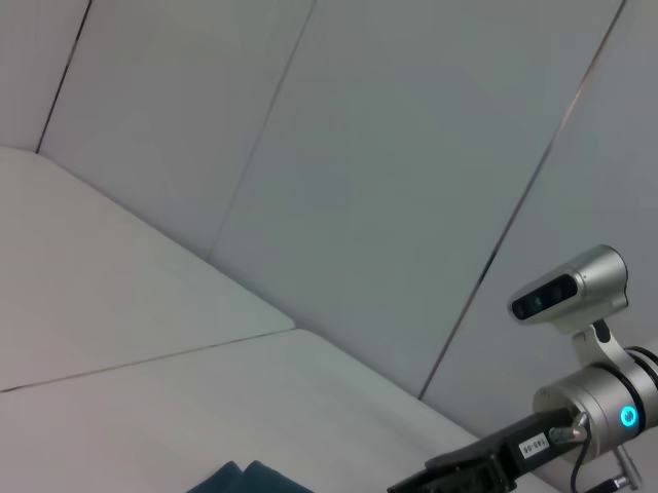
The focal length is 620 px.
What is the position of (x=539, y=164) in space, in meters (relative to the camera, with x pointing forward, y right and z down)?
(0.751, 0.259, -0.103)

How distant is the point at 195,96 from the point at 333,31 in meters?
0.243

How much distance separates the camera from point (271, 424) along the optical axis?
0.582 m

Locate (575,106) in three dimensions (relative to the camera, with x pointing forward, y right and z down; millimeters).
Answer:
(732, 293, -168)

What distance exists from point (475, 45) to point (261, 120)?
1.048 ft

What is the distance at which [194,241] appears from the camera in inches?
38.58

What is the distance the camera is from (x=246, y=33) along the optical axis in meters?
0.932

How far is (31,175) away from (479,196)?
0.667 meters

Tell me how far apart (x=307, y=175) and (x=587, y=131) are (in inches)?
14.42

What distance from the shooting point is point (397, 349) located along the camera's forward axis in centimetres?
83.3

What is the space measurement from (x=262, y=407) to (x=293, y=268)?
1.067ft

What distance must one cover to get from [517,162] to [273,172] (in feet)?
1.129

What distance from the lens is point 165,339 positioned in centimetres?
64.9

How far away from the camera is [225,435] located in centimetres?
52.9

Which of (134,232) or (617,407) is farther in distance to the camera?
(134,232)

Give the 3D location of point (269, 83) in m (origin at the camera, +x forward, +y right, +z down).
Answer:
(0.918, -0.076, -0.245)

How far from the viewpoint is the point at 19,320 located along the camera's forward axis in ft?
1.823

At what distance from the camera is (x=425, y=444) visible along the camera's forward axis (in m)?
0.695

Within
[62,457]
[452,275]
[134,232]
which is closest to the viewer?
[62,457]

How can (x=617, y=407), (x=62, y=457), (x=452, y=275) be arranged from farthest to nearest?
1. (x=452, y=275)
2. (x=617, y=407)
3. (x=62, y=457)

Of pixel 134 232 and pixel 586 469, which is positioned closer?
pixel 586 469

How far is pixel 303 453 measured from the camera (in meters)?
0.559

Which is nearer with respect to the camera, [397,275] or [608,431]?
[608,431]
